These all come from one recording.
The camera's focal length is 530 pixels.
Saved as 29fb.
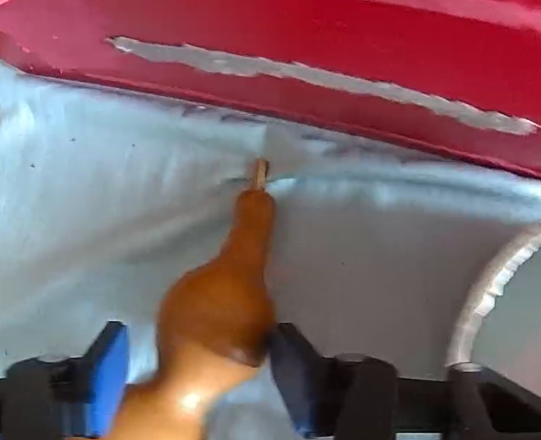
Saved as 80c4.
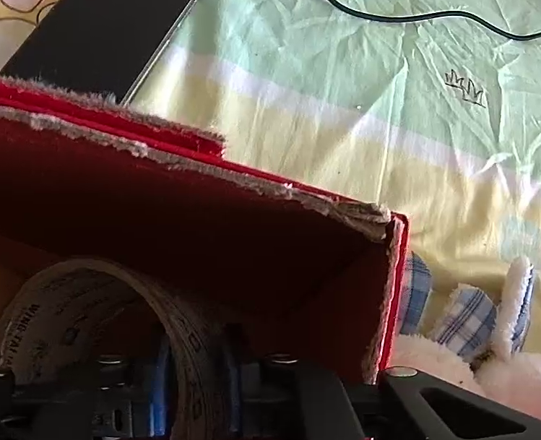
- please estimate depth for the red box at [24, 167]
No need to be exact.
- 15 cm
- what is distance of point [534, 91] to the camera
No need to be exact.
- 33 cm
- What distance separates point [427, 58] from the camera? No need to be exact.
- 32 cm
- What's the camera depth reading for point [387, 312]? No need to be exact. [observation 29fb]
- 16 cm
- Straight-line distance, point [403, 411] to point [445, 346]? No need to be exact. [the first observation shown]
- 7 cm
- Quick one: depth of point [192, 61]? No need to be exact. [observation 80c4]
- 28 cm
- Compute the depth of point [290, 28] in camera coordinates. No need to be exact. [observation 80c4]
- 31 cm
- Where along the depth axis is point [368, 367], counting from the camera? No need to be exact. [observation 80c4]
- 11 cm
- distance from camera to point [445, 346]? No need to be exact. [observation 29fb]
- 15 cm
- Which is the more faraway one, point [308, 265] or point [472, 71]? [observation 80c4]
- Point [472, 71]
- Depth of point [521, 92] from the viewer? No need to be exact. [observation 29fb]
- 10 cm
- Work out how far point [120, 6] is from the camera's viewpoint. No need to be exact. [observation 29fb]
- 11 cm
